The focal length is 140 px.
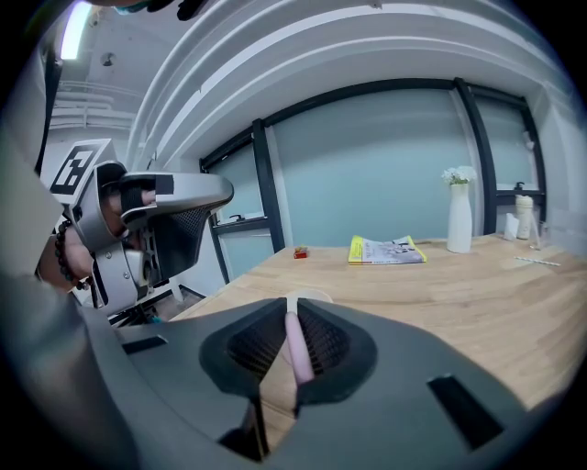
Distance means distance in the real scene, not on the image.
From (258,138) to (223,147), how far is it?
47.2cm

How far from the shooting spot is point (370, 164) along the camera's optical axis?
773mm

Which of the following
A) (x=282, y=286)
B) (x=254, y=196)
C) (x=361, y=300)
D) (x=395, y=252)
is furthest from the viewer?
(x=254, y=196)

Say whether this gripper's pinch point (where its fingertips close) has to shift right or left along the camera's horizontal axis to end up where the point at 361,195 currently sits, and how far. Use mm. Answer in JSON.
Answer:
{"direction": "right", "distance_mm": 436}

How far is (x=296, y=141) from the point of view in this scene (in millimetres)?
931

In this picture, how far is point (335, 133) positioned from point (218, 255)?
1.665 meters

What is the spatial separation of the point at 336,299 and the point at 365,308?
67 mm

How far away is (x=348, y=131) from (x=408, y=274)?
0.914 m

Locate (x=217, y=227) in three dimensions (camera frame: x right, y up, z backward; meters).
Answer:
(-0.862, 0.048, -1.408)

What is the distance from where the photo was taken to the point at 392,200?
0.764m

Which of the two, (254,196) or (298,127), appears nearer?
(298,127)

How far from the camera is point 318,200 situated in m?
0.966

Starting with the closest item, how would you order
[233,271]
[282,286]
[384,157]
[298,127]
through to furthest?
[282,286], [384,157], [298,127], [233,271]

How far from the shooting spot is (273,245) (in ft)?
3.567

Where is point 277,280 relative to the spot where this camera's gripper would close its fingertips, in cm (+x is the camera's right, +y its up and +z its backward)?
(-5.0, -9.8, -30.4)

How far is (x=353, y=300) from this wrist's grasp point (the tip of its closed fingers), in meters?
0.225

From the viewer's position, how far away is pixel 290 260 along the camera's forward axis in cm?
56.8

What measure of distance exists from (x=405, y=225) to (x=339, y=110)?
895mm

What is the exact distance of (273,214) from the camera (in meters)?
1.031

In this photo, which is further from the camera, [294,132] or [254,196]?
[254,196]

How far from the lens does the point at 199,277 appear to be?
1.655 m

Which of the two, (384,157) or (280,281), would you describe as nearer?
(280,281)

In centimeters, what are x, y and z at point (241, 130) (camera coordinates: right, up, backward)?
(-48.1, 89.3, -102.1)

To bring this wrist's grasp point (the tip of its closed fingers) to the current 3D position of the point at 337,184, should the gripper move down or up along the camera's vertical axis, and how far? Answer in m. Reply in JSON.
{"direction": "up", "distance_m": 0.373}

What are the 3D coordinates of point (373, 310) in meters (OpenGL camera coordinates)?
(0.147, -0.150, -0.221)

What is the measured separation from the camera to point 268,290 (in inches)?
14.08

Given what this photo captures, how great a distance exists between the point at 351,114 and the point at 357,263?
96.6 cm
